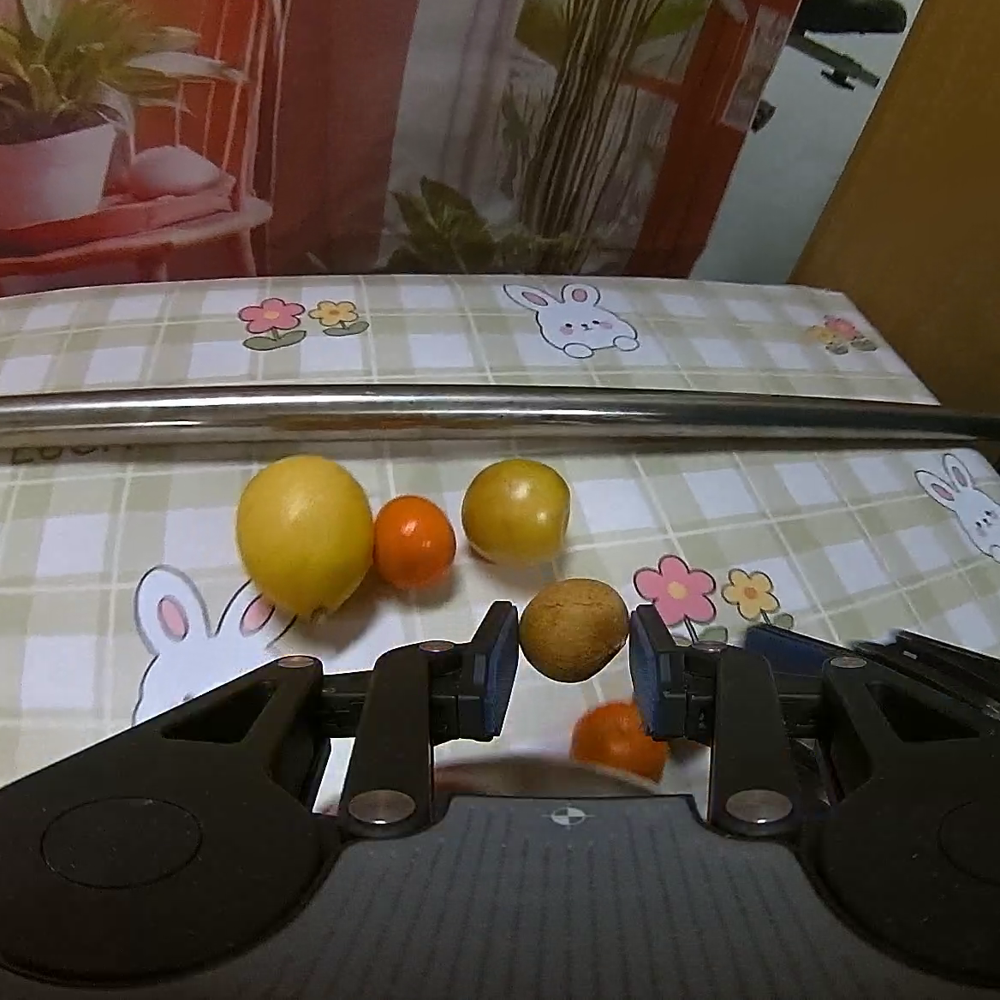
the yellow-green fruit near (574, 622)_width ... 2.4 centimetres
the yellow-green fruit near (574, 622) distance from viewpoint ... 13.2 centimetres
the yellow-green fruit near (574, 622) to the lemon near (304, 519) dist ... 12.3 centimetres
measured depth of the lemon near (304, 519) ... 21.1 centimetres
